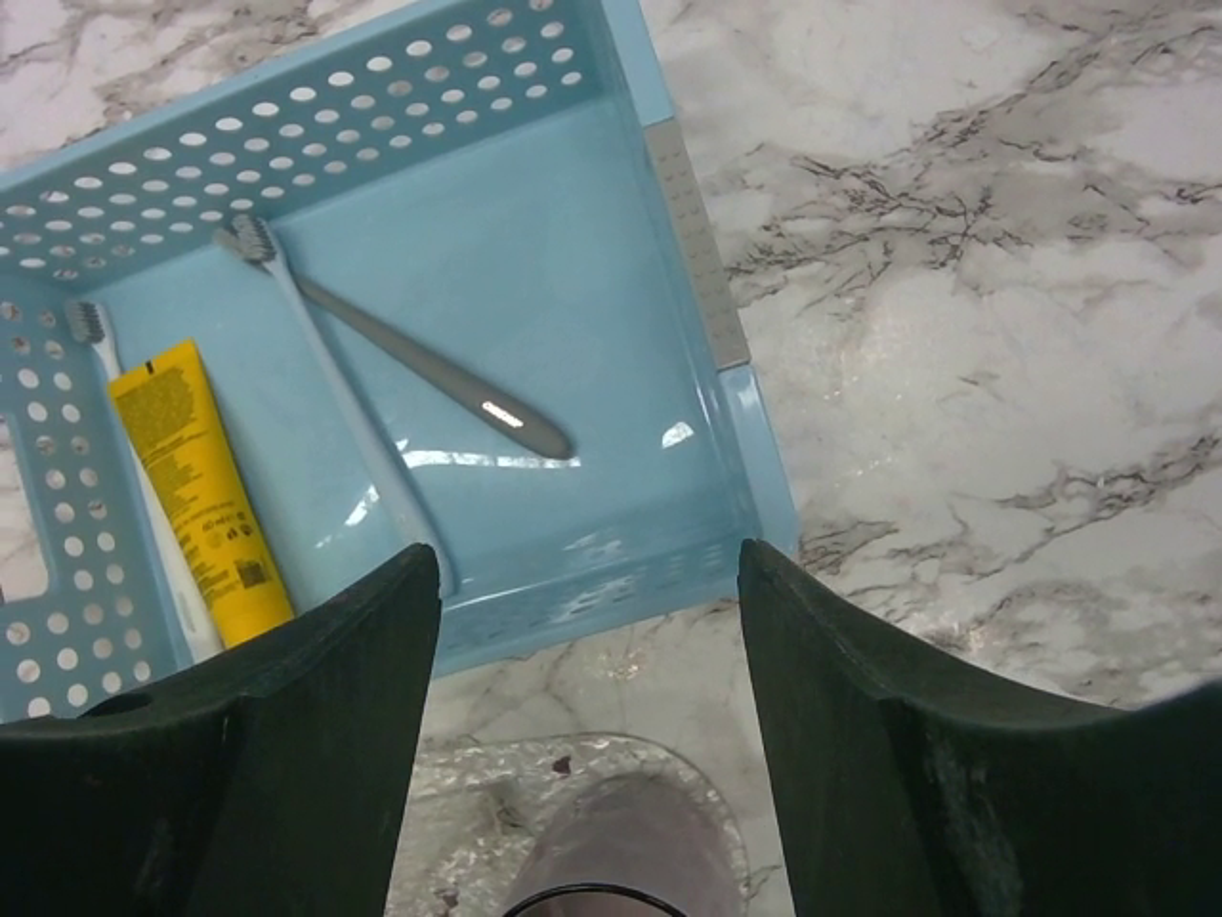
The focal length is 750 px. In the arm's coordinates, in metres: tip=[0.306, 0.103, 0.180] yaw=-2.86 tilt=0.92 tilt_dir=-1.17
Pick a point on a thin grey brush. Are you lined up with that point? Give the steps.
Thin grey brush: pixel (411, 358)
Spot straight below the gripper: (668, 526)
Gap right in the image ≈ -0.106 m
Gap up in the image ≈ 0.072 m
Image right, in the arm's axes = (cos(yaw), sin(yaw)) = (cos(-2.86), sin(-2.86)) = (-0.961, -0.278)
Image up, in the arm's axes = (-sin(yaw), cos(yaw)) = (0.278, -0.961)
Move = gap right · image right + gap up · image up = -0.106 · (-0.961, -0.278) + 0.072 · (0.278, -0.961) = (0.122, -0.040) m
Goal = tip + move = (0.306, 0.103) + (0.122, -0.040) = (0.428, 0.063) m
Distance to move = √(0.122² + (-0.040)²) = 0.128 m
Lined up (within 0.02 m)? 0.128 ≥ 0.02, so no
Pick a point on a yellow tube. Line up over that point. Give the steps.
Yellow tube: pixel (193, 488)
Spot straight below the gripper: (668, 526)
Gap right in the image ≈ -0.200 m
Gap up in the image ≈ 0.018 m
Image right, in the arm's axes = (cos(yaw), sin(yaw)) = (cos(-2.86), sin(-2.86)) = (-0.961, -0.278)
Image up, in the arm's axes = (-sin(yaw), cos(yaw)) = (0.278, -0.961)
Move = gap right · image right + gap up · image up = -0.200 · (-0.961, -0.278) + 0.018 · (0.278, -0.961) = (0.197, 0.038) m
Goal = tip + move = (0.306, 0.103) + (0.197, 0.038) = (0.503, 0.141) m
Distance to move = √(0.197² + 0.038²) = 0.201 m
Lined up already (within 0.02 m)? 0.201 ≥ 0.02, so no
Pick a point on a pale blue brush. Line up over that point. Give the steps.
Pale blue brush: pixel (346, 409)
Spot straight below the gripper: (668, 526)
Gap right in the image ≈ -0.138 m
Gap up in the image ≈ 0.051 m
Image right, in the arm's axes = (cos(yaw), sin(yaw)) = (cos(-2.86), sin(-2.86)) = (-0.961, -0.278)
Image up, in the arm's axes = (-sin(yaw), cos(yaw)) = (0.278, -0.961)
Move = gap right · image right + gap up · image up = -0.138 · (-0.961, -0.278) + 0.051 · (0.278, -0.961) = (0.147, -0.011) m
Goal = tip + move = (0.306, 0.103) + (0.147, -0.011) = (0.453, 0.092) m
Distance to move = √(0.147² + (-0.011)²) = 0.147 m
Lined up already (within 0.02 m)? 0.147 ≥ 0.02, so no
